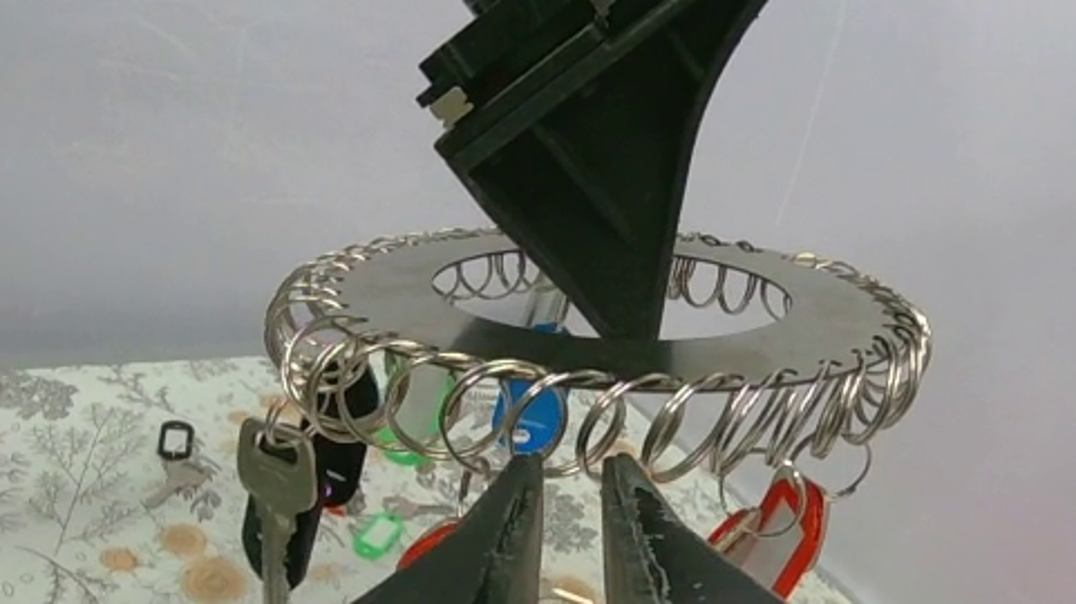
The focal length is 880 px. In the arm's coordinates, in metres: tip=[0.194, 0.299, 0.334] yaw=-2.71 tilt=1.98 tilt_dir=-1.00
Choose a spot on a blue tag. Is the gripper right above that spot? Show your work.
Blue tag: pixel (542, 419)
Spot straight below the gripper: (574, 472)
Offset right in the picture ≈ -0.007 m
Offset up in the picture ≈ 0.009 m
Picture right, in the arm's axes = (cos(yaw), sin(yaw)) = (cos(-2.71), sin(-2.71)) = (-0.908, -0.418)
Picture up, in the arm's axes = (-sin(yaw), cos(yaw)) = (0.418, -0.908)
Move = offset right · picture right + offset up · picture up = -0.007 · (-0.908, -0.418) + 0.009 · (0.418, -0.908) = (0.010, -0.005) m
Goal = tip + move = (0.194, 0.299) + (0.010, -0.005) = (0.204, 0.294) m
Distance to move = √(0.010² + (-0.005)²) = 0.011 m
Lined up (within 0.02 m)? 0.011 < 0.02, so yes
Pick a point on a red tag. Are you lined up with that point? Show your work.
Red tag: pixel (781, 555)
Spot straight below the gripper: (574, 472)
Offset right in the picture ≈ 0.048 m
Offset up in the picture ≈ 0.015 m (as if seen from straight overhead; perspective puts the point's pixel below the landing spot)
Picture right, in the arm's axes = (cos(yaw), sin(yaw)) = (cos(-2.71), sin(-2.71)) = (-0.908, -0.418)
Picture up, in the arm's axes = (-sin(yaw), cos(yaw)) = (0.418, -0.908)
Move = offset right · picture right + offset up · picture up = 0.048 · (-0.908, -0.418) + 0.015 · (0.418, -0.908) = (-0.037, -0.034) m
Goal = tip + move = (0.194, 0.299) + (-0.037, -0.034) = (0.157, 0.265) m
Distance to move = √((-0.037)² + (-0.034)²) = 0.050 m
Lined up (within 0.02 m)? 0.050 ≥ 0.02, so no
